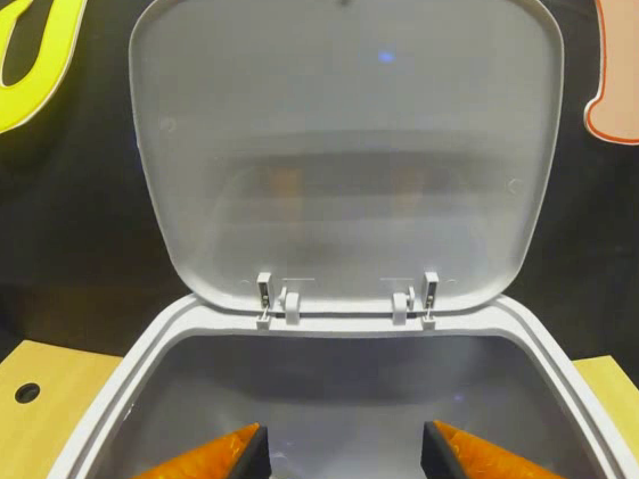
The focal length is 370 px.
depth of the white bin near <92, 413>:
107 millimeters
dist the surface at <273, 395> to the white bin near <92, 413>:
129 millimeters
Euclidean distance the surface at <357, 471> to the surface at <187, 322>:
217 millimeters
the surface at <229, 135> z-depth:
151 millimeters
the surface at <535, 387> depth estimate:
135 millimeters
